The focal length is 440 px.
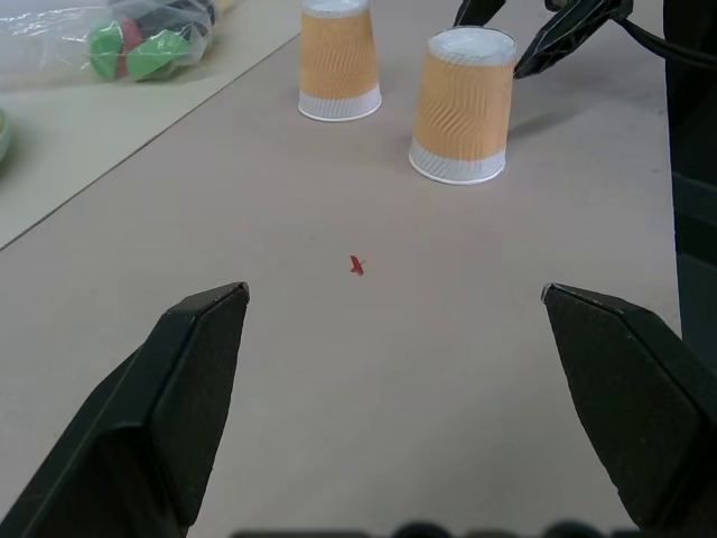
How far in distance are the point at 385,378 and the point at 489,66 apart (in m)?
0.199

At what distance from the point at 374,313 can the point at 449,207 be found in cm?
9.9

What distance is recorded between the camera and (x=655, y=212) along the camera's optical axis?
0.283 metres

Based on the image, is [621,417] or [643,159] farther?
[643,159]

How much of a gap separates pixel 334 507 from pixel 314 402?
0.149 feet

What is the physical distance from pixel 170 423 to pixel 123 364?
13 mm

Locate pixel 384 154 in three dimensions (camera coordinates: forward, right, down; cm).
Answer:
(33.6, 1.9, -8.9)

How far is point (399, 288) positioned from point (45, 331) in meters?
0.192

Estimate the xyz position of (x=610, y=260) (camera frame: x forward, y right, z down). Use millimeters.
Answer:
(254, 144, -6)

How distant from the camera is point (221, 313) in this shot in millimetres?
84

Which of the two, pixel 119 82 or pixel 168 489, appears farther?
pixel 119 82

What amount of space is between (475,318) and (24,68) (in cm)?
48.5

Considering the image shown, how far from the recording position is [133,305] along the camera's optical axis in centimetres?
24.3

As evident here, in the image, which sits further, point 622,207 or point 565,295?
point 622,207

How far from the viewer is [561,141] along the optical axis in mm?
340

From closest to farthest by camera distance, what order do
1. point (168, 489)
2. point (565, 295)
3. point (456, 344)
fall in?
point (168, 489) → point (565, 295) → point (456, 344)

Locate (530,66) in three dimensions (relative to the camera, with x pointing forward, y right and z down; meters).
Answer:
(0.335, 0.130, -0.156)

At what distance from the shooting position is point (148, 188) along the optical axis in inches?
12.50

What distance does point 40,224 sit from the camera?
0.296 m

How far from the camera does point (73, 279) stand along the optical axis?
25.9 centimetres

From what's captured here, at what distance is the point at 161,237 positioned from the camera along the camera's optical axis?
281mm

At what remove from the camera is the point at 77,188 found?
32.2 cm

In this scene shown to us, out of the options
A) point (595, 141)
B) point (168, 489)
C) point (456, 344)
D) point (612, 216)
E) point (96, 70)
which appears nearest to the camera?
point (168, 489)
